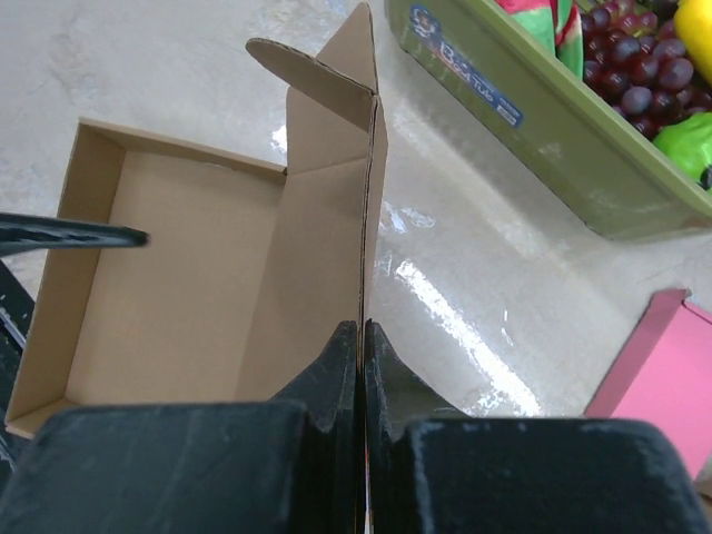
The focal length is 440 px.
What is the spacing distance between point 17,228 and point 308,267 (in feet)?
0.47

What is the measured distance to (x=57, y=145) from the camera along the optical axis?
1.424ft

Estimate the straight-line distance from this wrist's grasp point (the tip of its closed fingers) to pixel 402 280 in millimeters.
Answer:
255

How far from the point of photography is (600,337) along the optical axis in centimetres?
38.7

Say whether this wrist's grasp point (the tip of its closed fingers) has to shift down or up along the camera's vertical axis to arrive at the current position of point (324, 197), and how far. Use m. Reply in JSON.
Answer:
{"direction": "up", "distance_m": 0.058}

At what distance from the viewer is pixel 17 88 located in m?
0.44

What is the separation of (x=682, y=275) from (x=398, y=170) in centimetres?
27.2

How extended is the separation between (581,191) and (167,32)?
1.383ft

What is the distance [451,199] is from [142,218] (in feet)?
0.94

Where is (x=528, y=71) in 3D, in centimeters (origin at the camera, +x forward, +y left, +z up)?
(26.9, -10.2, 12.5)

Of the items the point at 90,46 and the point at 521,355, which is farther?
the point at 90,46

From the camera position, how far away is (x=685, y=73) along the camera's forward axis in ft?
1.00

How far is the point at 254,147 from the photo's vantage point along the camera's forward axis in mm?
421

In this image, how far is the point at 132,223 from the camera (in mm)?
406

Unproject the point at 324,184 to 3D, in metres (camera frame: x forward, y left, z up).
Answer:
(0.233, 0.022, 0.048)

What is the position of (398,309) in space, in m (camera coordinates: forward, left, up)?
(0.399, -0.031, -0.033)

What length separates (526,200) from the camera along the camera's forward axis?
40.1 centimetres

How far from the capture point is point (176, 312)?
0.41 metres

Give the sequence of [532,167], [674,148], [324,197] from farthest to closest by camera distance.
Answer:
[532,167] → [674,148] → [324,197]

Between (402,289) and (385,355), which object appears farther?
(402,289)

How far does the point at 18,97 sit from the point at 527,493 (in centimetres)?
58.4

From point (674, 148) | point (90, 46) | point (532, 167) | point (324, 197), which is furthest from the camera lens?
point (90, 46)

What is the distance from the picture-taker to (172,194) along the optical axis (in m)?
0.40

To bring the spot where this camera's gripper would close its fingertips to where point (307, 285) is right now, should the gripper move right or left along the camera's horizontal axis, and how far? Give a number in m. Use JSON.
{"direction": "left", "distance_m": 0.029}

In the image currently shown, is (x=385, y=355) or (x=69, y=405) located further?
(x=69, y=405)

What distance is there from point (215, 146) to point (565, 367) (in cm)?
38.6

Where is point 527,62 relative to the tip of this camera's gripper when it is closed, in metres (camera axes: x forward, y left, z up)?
(0.102, -0.096, 0.140)
